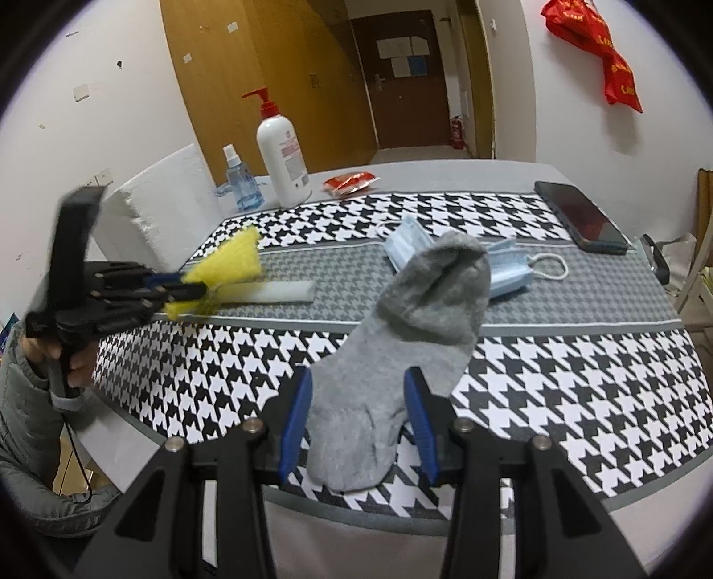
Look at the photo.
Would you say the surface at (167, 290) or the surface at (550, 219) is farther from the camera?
The surface at (550, 219)

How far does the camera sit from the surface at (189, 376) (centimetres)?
19.5 cm

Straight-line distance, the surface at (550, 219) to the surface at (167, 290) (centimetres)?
40.3 cm

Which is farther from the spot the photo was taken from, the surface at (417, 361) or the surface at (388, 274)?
The surface at (388, 274)

